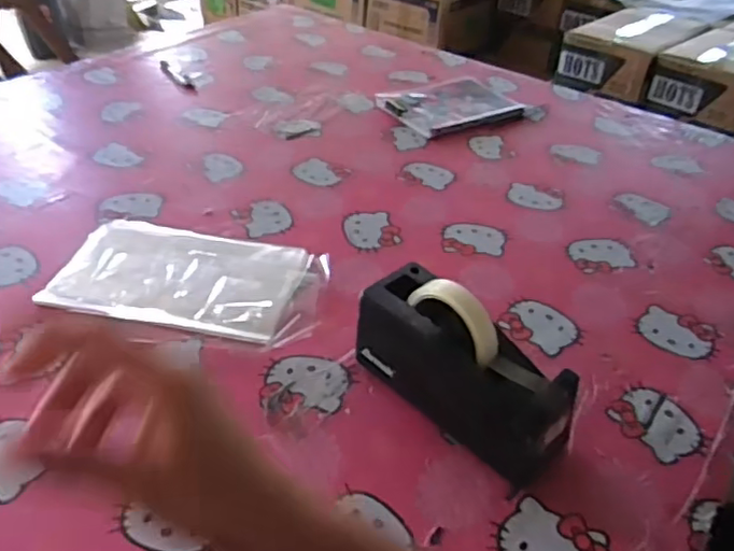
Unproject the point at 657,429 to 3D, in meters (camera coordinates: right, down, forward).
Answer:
(0.270, 0.144, 0.608)

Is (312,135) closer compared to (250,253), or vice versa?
(250,253)

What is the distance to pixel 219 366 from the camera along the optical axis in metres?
0.625

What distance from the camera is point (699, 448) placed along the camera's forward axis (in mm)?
595

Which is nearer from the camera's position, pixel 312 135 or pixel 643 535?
pixel 643 535

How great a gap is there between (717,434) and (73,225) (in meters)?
0.741

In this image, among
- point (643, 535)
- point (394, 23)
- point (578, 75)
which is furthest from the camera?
point (394, 23)

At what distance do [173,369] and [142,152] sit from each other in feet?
2.541

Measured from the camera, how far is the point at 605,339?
0.698 metres

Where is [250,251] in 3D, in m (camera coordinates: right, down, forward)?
(-0.139, -0.029, 0.776)

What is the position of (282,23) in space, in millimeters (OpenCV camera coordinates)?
(-186, -555, 1435)

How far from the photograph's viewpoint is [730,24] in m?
2.050

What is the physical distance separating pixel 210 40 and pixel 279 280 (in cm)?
83.1

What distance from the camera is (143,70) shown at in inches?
47.64

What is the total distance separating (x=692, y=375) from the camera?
662 millimetres

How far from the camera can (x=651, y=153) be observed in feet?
3.486

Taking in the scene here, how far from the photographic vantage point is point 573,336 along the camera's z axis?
70.0cm

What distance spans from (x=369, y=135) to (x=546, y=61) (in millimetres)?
1501

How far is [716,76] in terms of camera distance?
5.349ft

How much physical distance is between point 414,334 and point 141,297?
1.035 feet

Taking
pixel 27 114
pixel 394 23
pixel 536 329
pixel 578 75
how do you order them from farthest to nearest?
pixel 394 23
pixel 578 75
pixel 27 114
pixel 536 329

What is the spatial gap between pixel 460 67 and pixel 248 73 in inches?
16.42

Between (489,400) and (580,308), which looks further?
(580,308)
